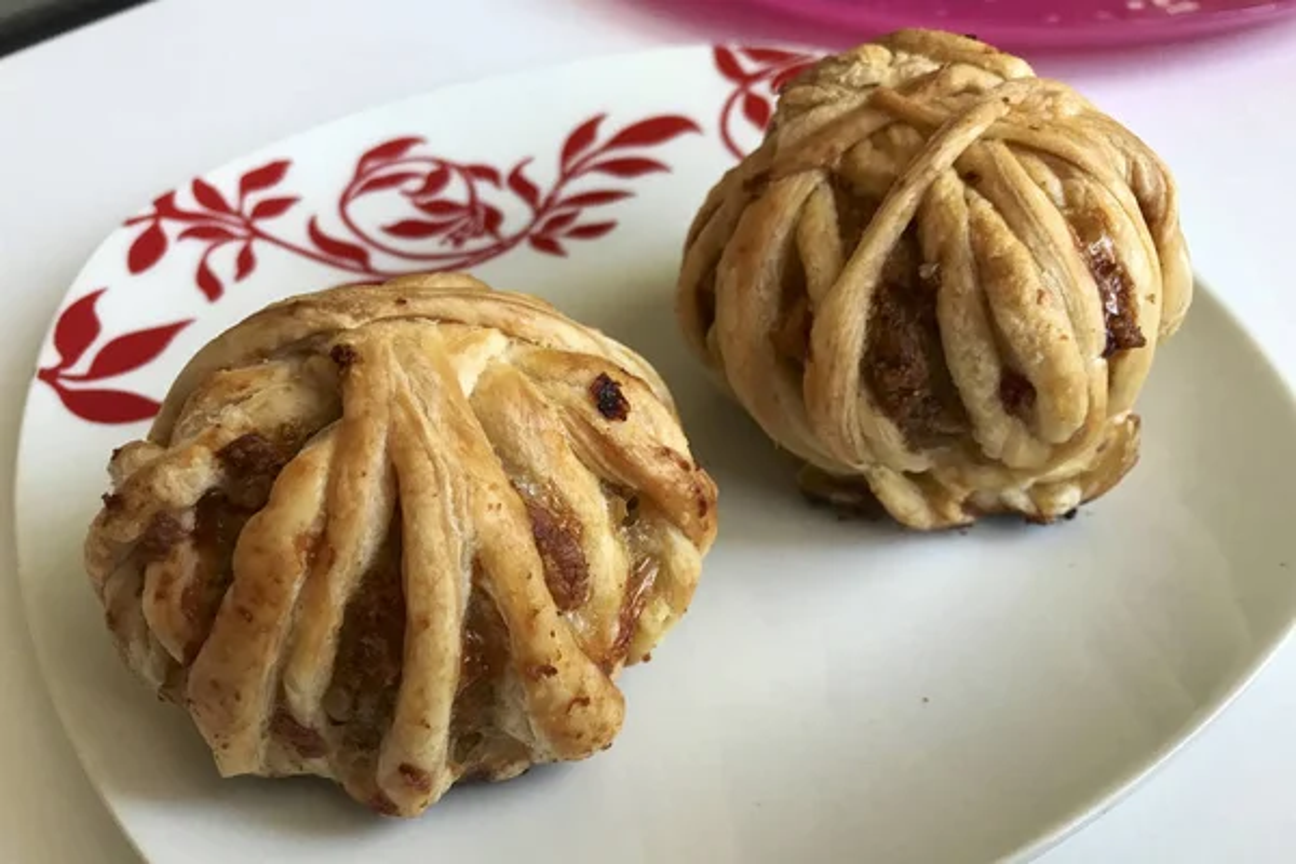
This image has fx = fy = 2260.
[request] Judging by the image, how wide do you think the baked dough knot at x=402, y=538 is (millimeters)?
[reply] The baked dough knot at x=402, y=538: about 80 millimeters.
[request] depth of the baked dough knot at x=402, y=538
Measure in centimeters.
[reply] Estimated at 28.3 centimeters.
